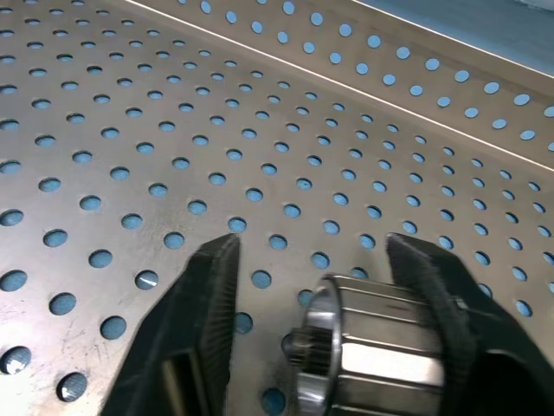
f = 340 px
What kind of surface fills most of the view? A perforated metal sheet
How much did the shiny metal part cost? Can't tell from the photo
how far away is point <189, 309> from the metal roller near <373, 355>
Measure in mm. A rough figure will do. Leave out the unit. 38
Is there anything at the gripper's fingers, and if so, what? Yes, a shiny, ridged metal cylinder is between the fingers, up against the right one.
